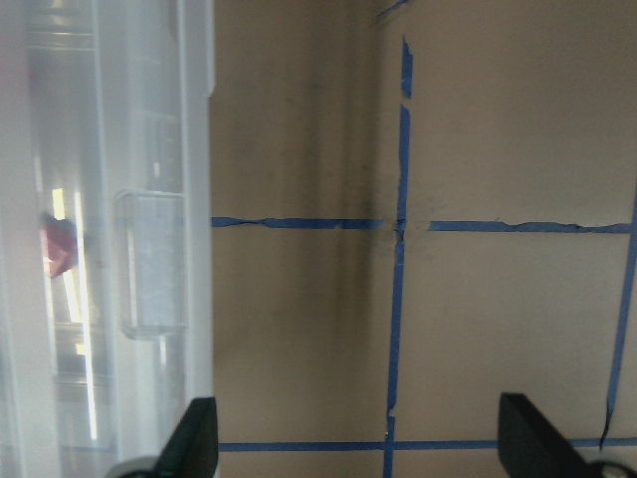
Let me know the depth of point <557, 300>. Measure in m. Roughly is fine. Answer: 0.47 m
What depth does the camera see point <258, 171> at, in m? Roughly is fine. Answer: 0.43 m
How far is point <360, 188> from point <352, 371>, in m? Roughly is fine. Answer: 0.19 m
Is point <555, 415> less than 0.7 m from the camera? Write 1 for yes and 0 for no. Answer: 1
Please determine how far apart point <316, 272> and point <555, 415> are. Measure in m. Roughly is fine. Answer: 0.31 m
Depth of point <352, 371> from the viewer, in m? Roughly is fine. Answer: 0.48 m
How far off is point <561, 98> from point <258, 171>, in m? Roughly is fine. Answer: 0.30 m
